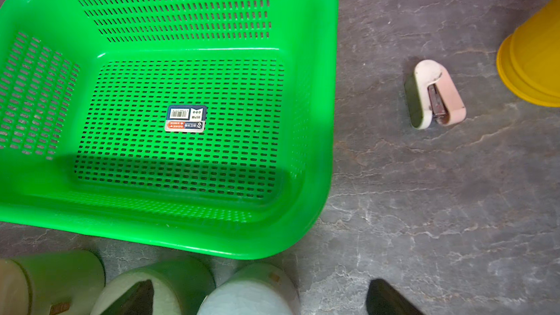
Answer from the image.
- In the wrist camera image, does the gripper need to move up or down to point straight at the green basket at [321, 108]?
(A) up
(B) down
- (A)
- How far left or right of the fingertips is the small stapler at [433, 93]?
(A) left: 0.184 m
(B) right: 0.184 m
- (B)
- Give me the side offset to the green basket at [321, 108], measured from the fingertips.
(A) left: 0.049 m
(B) right: 0.049 m
- (B)
- What advance is still needed to bring the fingertips level with the green basket at [321, 108]?
(A) 0.113 m
(B) 0.014 m
(C) 0.028 m
(D) 0.056 m
- (A)
- How far away along the pointing direction is the small stapler at [433, 93] from the gripper fingertips?
(A) 0.698 m
(B) 0.357 m
(C) 0.183 m
(D) 0.094 m
- (C)
- wrist camera vertical offset from the gripper's centerline to the small stapler at [433, 93]
(A) down: 0.046 m
(B) up: 0.046 m
- (B)
